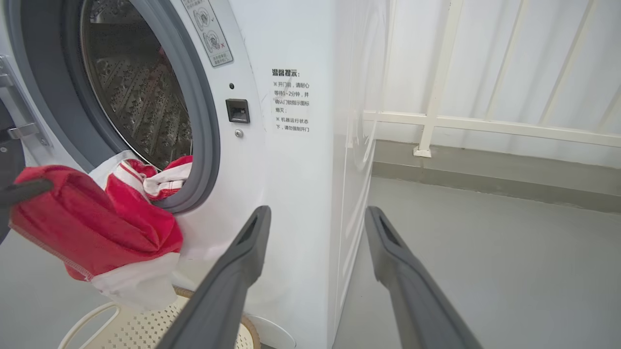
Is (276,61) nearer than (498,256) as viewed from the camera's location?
Yes

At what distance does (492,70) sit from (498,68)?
0.020 meters

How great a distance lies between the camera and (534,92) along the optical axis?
0.929 m

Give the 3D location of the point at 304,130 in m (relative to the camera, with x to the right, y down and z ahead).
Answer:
(-0.004, -0.053, 0.199)

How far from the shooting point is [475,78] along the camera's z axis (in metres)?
0.998

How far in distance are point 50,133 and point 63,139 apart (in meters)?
0.040

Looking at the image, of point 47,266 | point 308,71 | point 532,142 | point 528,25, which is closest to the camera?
point 308,71

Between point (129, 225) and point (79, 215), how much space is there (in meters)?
0.056

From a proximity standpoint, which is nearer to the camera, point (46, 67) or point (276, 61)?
point (276, 61)

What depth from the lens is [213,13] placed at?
192 millimetres

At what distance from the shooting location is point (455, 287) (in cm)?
60.9

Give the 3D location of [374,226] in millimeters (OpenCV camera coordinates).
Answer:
(26, 13, 95)

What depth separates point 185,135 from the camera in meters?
0.673

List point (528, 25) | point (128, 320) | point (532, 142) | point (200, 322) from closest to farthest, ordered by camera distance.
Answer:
point (200, 322) < point (128, 320) < point (528, 25) < point (532, 142)

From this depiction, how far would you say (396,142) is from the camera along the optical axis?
125.1 cm

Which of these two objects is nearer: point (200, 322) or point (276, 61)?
point (200, 322)

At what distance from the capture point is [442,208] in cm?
89.6

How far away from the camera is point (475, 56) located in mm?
960

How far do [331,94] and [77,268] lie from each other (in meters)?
0.318

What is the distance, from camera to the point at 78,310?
571 mm

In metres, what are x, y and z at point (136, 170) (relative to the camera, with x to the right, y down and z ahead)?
(-0.262, -0.035, 0.357)

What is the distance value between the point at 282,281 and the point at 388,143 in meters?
1.106

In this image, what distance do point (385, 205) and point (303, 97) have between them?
798mm
